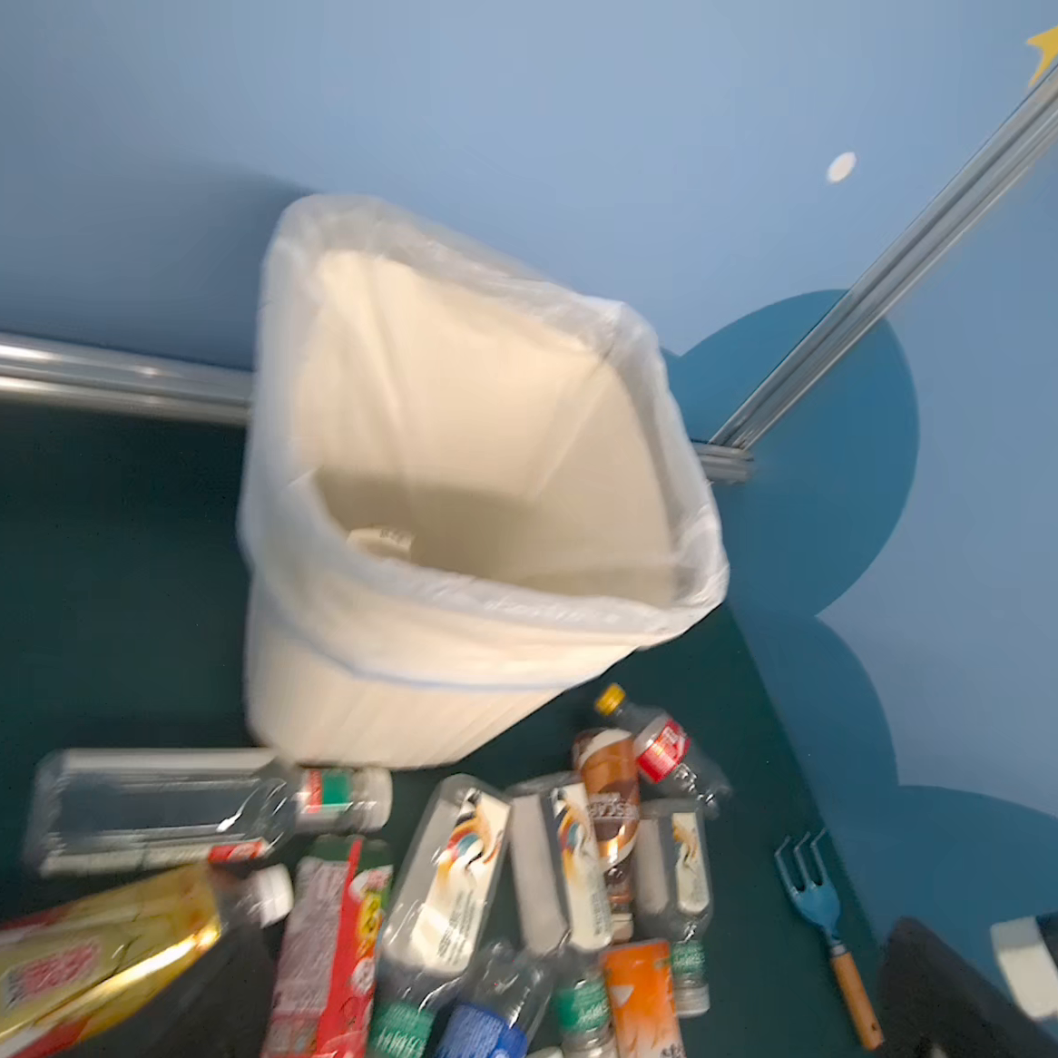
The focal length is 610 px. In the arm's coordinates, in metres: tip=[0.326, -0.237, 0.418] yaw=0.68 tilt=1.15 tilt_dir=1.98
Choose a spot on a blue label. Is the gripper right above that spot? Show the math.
Blue label: at (479, 1056)
Spot straight below the gripper: (239, 1021)
Gap right in the image ≈ 0.141 m
Gap up in the image ≈ -0.019 m
Image right, in the arm's axes = (cos(yaw), sin(yaw)) = (cos(0.68), sin(0.68)) = (0.778, 0.629)
Image up, in the arm's axes = (-sin(yaw), cos(yaw)) = (-0.629, 0.778)
Move = gap right · image right + gap up · image up = 0.141 · (0.778, 0.629) + (-0.019) · (-0.629, 0.778) = (0.122, 0.074) m
New position = tip + move = (0.326, -0.237) + (0.122, 0.074) = (0.448, -0.163) m
Distance to move = √(0.122² + 0.074²) = 0.143 m
Lined up (within 0.02 m)? 0.143 ≥ 0.02, so no
